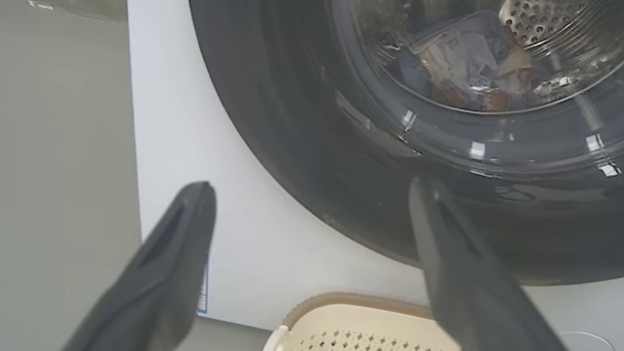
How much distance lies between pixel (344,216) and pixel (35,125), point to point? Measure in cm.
62.9cm
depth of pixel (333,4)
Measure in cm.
34.6cm
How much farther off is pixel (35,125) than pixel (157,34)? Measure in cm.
43.2cm
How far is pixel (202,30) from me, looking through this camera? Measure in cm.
32.4cm
